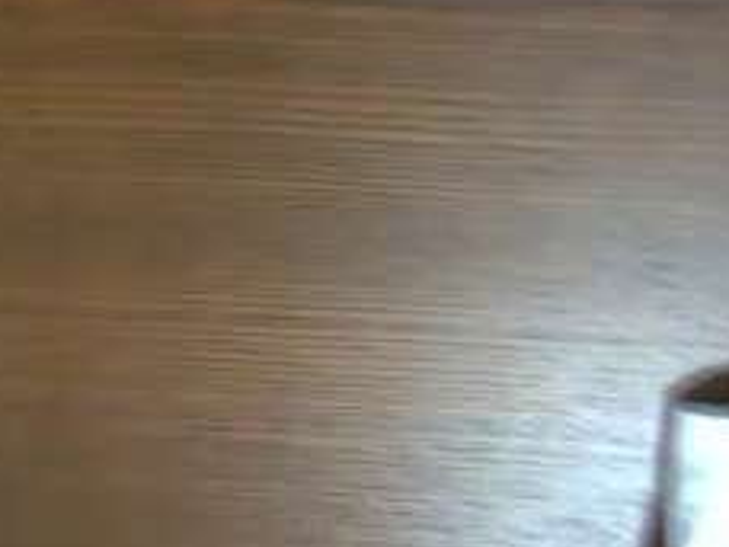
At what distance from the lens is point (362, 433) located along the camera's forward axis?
0.855 ft

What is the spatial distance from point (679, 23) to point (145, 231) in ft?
0.392

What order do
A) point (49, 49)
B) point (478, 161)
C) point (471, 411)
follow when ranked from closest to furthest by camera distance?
point (49, 49)
point (478, 161)
point (471, 411)

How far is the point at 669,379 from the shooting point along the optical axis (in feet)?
0.866

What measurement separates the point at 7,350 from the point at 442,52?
0.120m

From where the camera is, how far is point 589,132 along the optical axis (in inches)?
9.37

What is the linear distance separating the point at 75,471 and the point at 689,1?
17.5cm

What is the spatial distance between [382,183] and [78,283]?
7.3 cm

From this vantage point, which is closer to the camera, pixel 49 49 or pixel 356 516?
pixel 49 49

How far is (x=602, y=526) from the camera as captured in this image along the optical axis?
0.915 ft

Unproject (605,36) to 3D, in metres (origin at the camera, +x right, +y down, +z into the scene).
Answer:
(0.048, -0.048, 0.231)

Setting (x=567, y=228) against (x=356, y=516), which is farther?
(x=356, y=516)

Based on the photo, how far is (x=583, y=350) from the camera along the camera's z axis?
0.258 metres

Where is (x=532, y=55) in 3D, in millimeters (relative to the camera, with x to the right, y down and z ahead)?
(33, -44, 230)

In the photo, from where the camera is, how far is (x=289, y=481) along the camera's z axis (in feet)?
0.866

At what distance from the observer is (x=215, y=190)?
0.233 meters

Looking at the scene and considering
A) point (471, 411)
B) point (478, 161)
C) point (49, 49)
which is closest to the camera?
point (49, 49)

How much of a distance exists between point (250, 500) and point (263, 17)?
120 millimetres

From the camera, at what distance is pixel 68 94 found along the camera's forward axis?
0.723 ft

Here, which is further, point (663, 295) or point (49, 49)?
point (663, 295)

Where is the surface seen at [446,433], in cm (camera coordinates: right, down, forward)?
(1.9, 4.0, 26.3)

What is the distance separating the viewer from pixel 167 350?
24.6 centimetres

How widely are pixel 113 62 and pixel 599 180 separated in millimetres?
109
